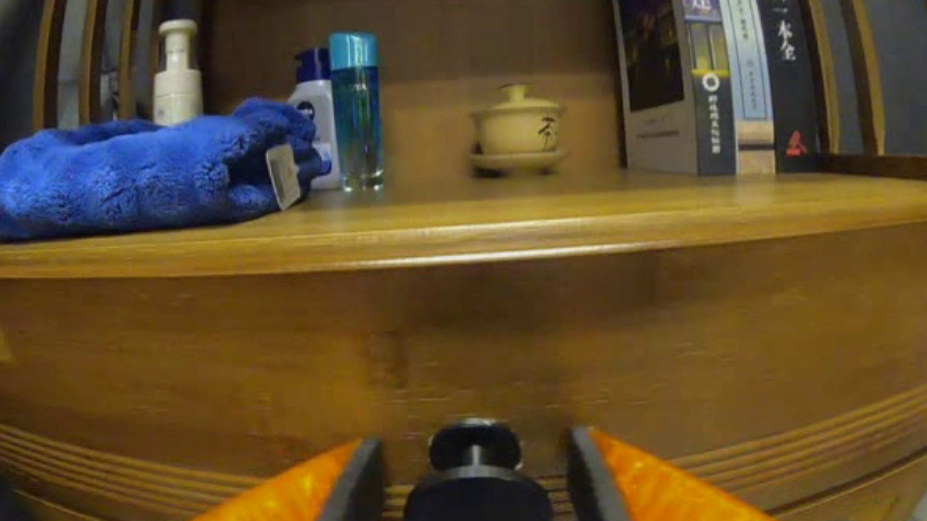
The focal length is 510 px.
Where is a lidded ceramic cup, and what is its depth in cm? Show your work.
Location: (519, 126)
Opposite edges: (476, 131), (559, 128)
Size in pixels = sqrt((559 - 476)**2 + (131 - 128)**2) = 83 px
True size ~ 7.0 cm
Distance from the camera = focal length * true size / size in pixels = 510 * 7.0 / 83 = 43.0 cm
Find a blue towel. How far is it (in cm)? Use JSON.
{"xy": [145, 173], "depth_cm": 17.8}
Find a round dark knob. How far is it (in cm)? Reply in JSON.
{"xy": [479, 501], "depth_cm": 12.1}
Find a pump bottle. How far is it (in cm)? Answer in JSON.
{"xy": [179, 72], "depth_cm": 37.2}
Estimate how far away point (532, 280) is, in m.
0.15
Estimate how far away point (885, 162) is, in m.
0.24
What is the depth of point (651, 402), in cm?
15.6
